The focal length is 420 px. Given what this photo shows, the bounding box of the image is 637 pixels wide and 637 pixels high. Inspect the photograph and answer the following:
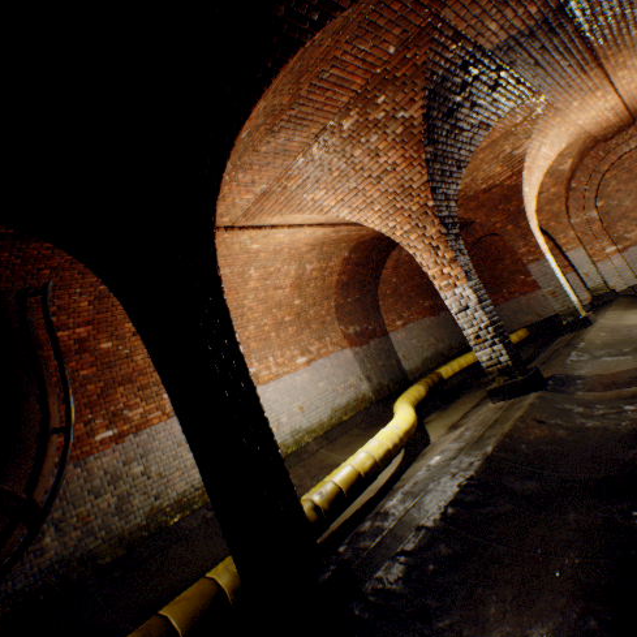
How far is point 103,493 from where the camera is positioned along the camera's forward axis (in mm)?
6516

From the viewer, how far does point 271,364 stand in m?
9.89

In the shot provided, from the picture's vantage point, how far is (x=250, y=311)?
31.4ft

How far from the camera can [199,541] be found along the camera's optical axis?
683cm

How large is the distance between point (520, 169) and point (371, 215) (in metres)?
4.92

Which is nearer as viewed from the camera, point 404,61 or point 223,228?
point 404,61

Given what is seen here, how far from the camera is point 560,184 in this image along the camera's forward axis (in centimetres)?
1324

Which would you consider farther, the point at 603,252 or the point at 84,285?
the point at 603,252

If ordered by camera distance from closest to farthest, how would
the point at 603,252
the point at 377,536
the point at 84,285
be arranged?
the point at 377,536 → the point at 84,285 → the point at 603,252

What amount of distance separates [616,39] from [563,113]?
247cm

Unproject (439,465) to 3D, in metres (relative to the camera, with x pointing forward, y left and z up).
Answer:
(4.87, -1.32, -1.62)

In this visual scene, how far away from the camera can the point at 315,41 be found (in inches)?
147

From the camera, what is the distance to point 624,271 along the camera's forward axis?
1362cm

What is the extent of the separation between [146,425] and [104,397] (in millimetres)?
891

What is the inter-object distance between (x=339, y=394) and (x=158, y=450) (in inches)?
199

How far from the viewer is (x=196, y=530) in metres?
7.05

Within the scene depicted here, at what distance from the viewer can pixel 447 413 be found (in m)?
10.00

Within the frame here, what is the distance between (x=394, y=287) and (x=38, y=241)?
11574mm

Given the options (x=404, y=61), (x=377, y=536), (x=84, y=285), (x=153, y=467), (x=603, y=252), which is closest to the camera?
(x=377, y=536)

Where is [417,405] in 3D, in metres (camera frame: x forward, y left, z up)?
(11.70, -2.62, -2.33)

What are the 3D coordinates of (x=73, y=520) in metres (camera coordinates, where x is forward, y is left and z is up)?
(6.11, 3.69, -3.02)

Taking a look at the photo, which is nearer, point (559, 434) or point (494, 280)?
point (559, 434)

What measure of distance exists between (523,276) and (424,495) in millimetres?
13783
